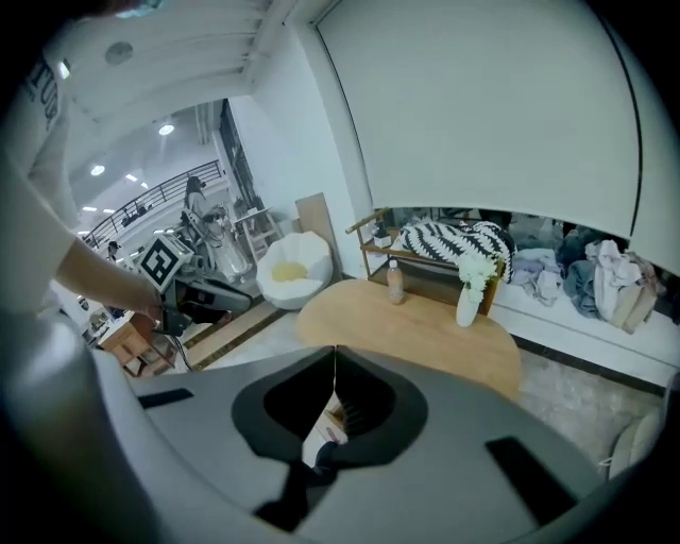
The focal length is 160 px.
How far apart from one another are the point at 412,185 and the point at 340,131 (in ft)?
2.23

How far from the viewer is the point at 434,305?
0.66m

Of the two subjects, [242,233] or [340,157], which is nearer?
[340,157]

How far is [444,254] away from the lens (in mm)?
522

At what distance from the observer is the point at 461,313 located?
50.6 centimetres

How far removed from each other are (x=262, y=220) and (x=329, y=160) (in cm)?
133.2

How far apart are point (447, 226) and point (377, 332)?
0.63 metres

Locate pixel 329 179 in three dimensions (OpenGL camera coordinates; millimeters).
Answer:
(-59, 748, -1252)

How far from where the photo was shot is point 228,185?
435.5 centimetres

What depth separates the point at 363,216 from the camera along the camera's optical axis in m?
1.31

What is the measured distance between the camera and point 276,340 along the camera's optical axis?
1349 mm

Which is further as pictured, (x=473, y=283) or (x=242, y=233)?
(x=242, y=233)

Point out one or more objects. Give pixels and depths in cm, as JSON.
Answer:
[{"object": "bottle", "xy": [395, 282], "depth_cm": 66.4}]

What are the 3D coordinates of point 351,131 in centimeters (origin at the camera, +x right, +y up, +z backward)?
(11.3, 107.8, -103.9)

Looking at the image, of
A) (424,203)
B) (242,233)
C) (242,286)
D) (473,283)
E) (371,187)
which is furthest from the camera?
(242,233)

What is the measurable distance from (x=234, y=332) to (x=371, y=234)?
5.411 ft

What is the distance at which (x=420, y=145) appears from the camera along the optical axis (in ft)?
2.57

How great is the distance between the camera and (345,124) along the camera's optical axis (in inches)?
39.42
